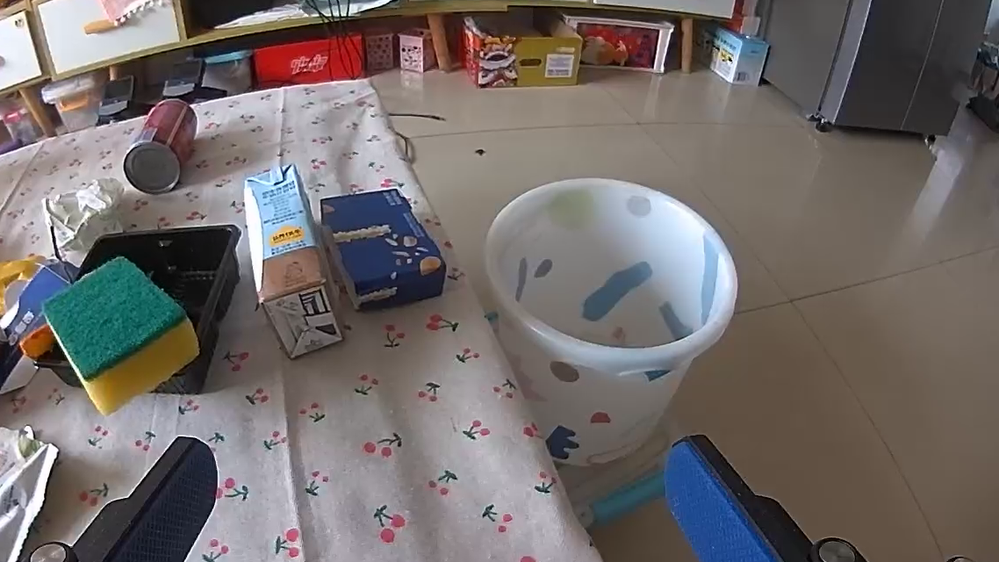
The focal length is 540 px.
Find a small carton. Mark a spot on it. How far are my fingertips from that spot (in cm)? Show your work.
Where the fingertips would meet: at (447, 436), depth ≈ 12.9 cm
Small carton: at (290, 265), depth ≈ 26.5 cm
Ahead = object depth − fingertip depth = 26.5 − 12.9 = 13.6 cm
Right of the fingertips ≈ -7.8 cm
Down from the fingertips ≈ -4.8 cm
Straight-line distance = √(ahead² + right² + down²) = √(13.6² + (-7.8)² + (-4.8)²) = 16.4 cm
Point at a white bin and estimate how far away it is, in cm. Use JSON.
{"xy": [612, 281], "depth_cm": 49.1}
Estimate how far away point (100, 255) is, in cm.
31.5
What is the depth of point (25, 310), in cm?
28.3
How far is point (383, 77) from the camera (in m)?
1.319
